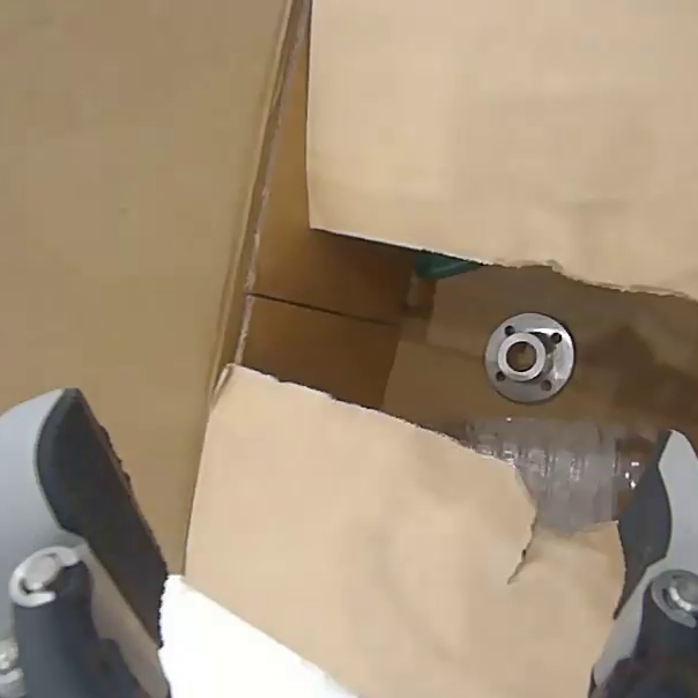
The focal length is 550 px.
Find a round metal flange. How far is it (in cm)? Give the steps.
Location: (531, 356)
Opposite edges: (530, 312), (530, 403)
Size in pixels = 403 − 312 = 91 px
Physical size ≈ 5.8 cm
Depth = focal length × physical size ÷ size in pixels = 550 × 5.8 ÷ 91 = 35.1 cm
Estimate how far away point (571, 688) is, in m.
0.18
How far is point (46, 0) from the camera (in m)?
0.22
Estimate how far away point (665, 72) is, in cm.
17.1
